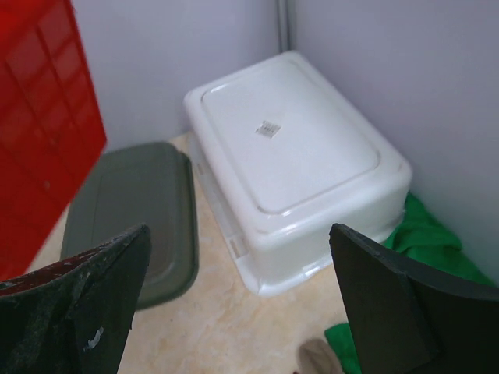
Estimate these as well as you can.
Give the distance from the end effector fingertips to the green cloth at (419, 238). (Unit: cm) I estimate 42.1 cm.
